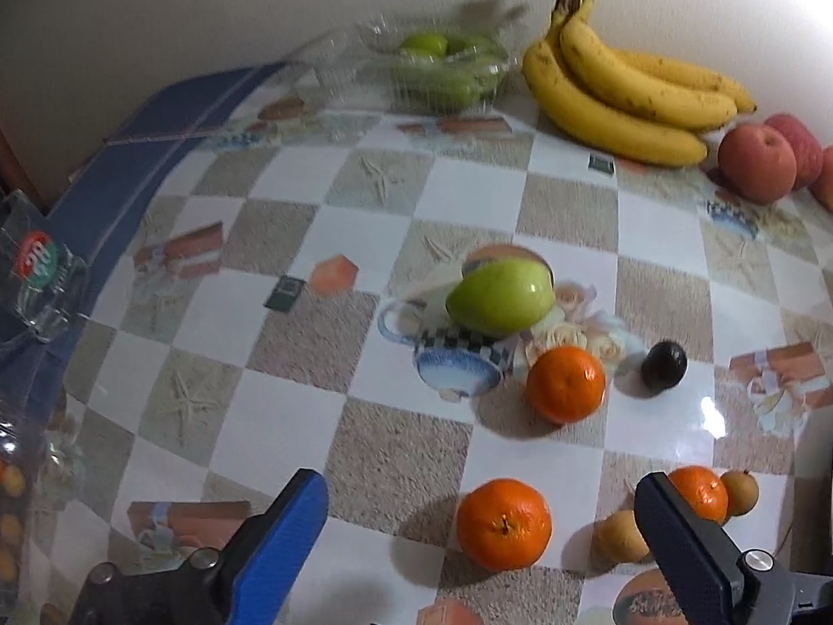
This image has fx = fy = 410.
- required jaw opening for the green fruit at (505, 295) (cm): 3.7
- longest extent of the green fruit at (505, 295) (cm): 5.4
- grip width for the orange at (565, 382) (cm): 3.6
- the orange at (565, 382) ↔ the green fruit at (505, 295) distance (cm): 5.1
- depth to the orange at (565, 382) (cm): 18.0
